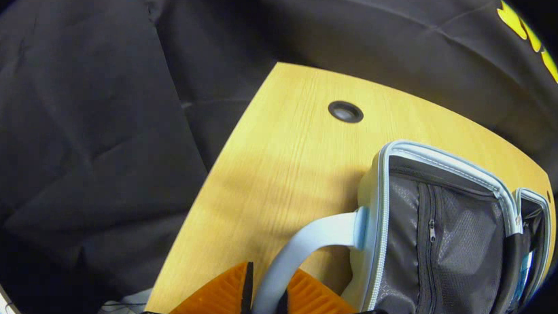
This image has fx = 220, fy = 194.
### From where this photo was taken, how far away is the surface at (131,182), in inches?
I'd say 18.2 inches.

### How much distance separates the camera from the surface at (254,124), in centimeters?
27.0 centimeters, roughly.

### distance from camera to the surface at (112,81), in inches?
I'd say 11.7 inches.

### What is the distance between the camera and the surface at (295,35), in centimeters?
35.2 centimeters from the camera.

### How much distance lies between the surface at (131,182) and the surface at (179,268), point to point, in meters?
Close to 0.433 meters.

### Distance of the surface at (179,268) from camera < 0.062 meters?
No.

